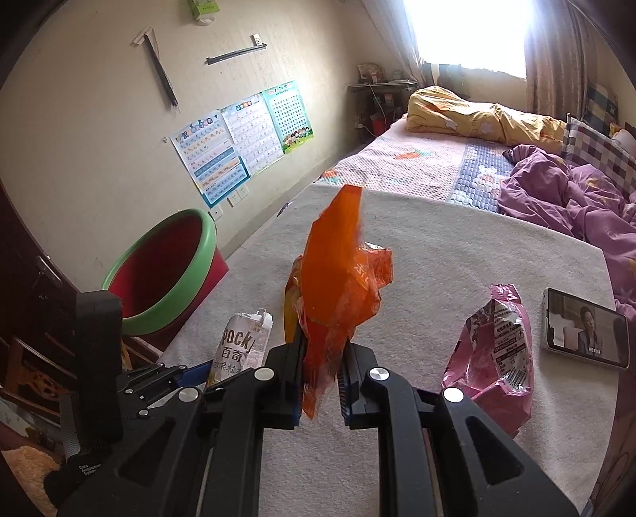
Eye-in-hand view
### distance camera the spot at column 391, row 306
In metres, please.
0.228 metres.

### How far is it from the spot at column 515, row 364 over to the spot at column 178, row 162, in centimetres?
158.5 centimetres.

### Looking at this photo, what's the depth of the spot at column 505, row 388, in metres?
0.099 metres.

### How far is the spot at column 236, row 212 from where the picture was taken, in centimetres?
162.5 centimetres.

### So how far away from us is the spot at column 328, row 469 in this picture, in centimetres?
14.1 centimetres.

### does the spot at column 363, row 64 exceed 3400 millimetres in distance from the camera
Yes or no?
No.

